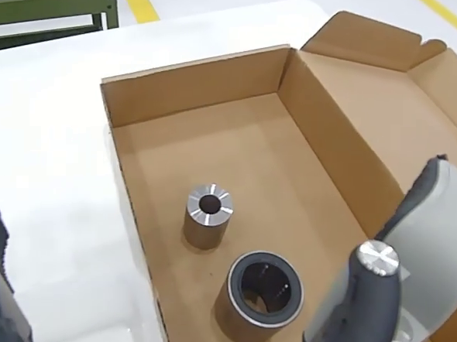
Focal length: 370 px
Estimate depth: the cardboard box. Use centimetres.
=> 40.5
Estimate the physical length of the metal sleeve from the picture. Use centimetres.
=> 5.8
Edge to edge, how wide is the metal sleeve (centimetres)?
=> 3.5
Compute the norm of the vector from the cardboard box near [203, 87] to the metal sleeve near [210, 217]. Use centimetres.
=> 16.5
